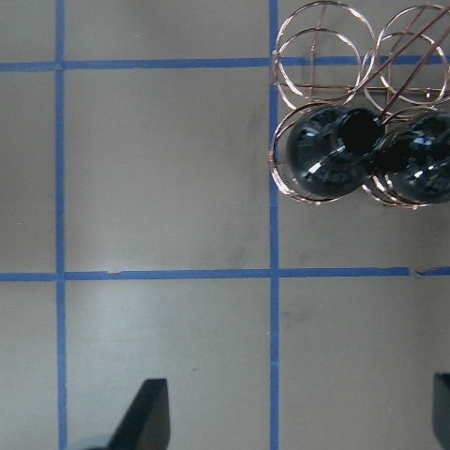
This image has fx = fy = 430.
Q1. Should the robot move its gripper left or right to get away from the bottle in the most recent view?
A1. Left

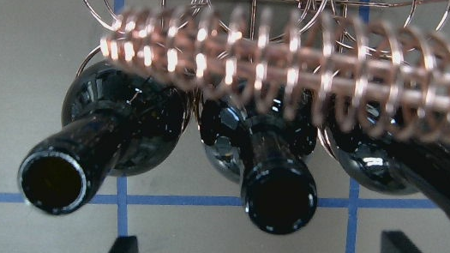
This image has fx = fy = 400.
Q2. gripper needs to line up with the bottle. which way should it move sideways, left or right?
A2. Left

